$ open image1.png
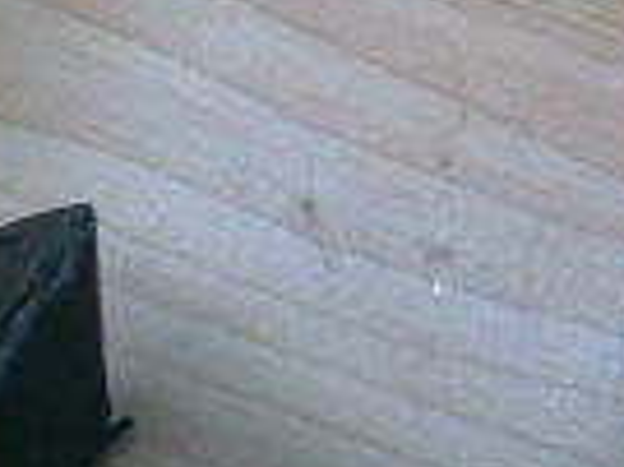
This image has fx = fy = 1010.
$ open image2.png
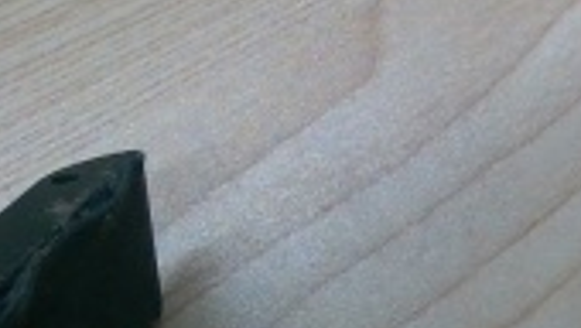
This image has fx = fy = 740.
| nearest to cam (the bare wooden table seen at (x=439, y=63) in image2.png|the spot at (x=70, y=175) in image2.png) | The spot at (x=70, y=175) in image2.png. |
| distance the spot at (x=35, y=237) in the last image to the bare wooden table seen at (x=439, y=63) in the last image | 6.7 centimeters. |
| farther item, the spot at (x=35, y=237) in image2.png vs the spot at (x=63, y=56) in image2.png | The spot at (x=63, y=56) in image2.png. |
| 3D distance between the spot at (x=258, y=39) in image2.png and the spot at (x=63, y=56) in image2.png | 3.1 centimeters. |
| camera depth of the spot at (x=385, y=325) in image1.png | 11.0 centimeters. |
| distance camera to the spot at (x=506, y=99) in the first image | 12.4 centimeters. |
